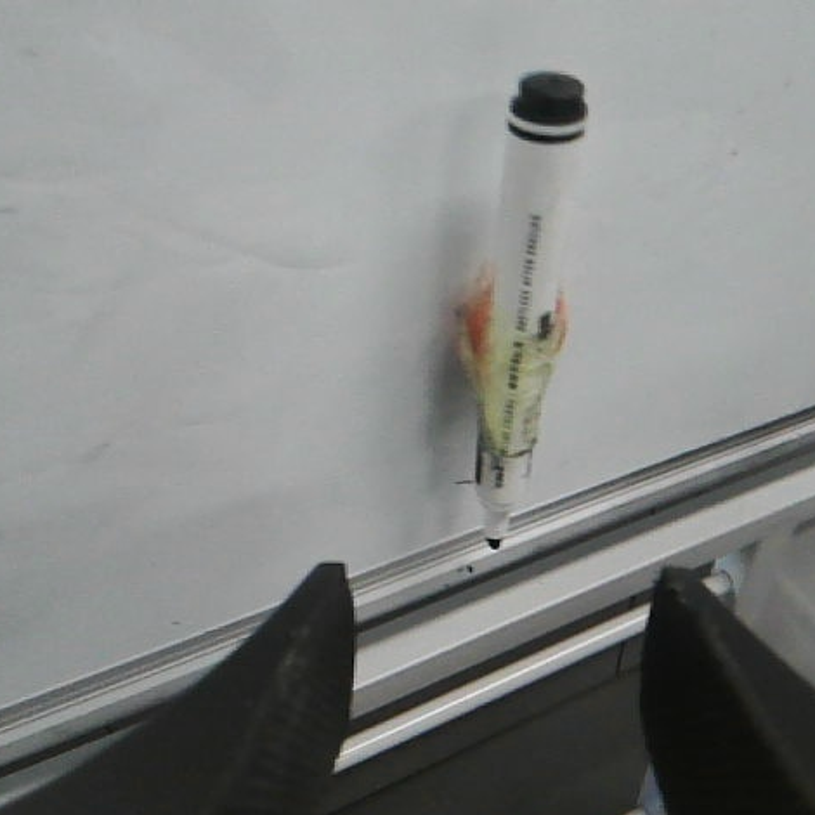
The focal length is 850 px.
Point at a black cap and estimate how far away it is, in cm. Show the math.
Pixel: (548, 99)
Edge pixels: (514, 98), (583, 98)
Size in pixels = 583 - 514 = 69 px
Real size: about 1.3 cm
Depth = focal length * real size / size in pixels = 850 * 1.3 / 69 = 16.0 cm
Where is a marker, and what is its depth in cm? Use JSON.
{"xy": [514, 312], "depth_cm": 18.7}
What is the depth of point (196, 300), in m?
0.175
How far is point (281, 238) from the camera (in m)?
0.175
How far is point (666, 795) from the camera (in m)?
0.106
